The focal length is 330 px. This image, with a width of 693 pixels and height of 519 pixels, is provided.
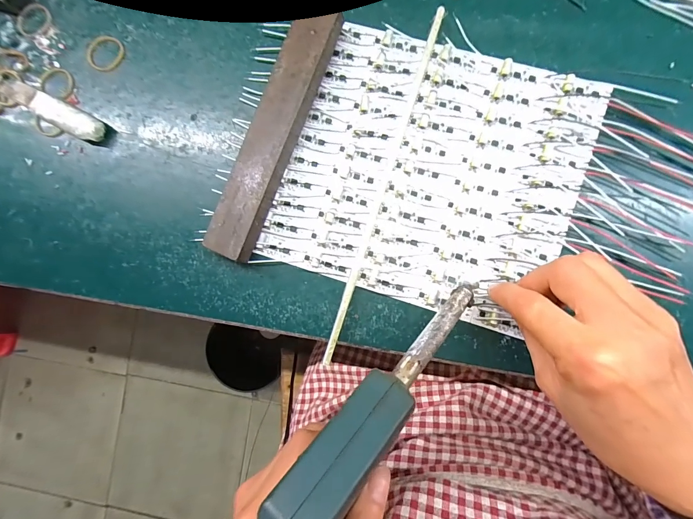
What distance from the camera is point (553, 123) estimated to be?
0.25 m

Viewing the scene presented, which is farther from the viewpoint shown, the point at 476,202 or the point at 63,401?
the point at 63,401

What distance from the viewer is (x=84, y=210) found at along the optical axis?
0.879 feet

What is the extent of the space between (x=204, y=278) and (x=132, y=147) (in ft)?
0.40

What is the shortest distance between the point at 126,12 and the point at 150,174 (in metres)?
0.14

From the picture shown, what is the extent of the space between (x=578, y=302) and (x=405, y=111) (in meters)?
0.17

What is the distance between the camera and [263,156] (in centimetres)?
24.3

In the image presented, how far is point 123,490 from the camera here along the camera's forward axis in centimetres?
100.9

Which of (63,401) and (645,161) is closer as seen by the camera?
(645,161)

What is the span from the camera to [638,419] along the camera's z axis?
0.507 feet

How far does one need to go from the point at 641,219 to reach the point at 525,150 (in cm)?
9.6

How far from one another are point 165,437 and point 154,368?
215 mm

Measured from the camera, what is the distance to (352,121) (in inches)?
10.23

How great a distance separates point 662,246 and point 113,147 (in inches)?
16.70

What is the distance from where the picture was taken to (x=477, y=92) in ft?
0.83

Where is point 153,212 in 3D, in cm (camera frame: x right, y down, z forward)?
(-15.4, -3.7, 26.6)

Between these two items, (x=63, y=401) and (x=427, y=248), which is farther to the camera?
(x=63, y=401)

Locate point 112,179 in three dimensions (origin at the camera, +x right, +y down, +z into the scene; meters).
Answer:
(-0.188, -0.064, 0.267)

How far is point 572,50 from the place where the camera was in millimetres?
253

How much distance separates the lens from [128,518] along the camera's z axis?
104.8 cm

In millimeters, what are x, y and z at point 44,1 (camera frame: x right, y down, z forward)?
(-251, -214, 276)
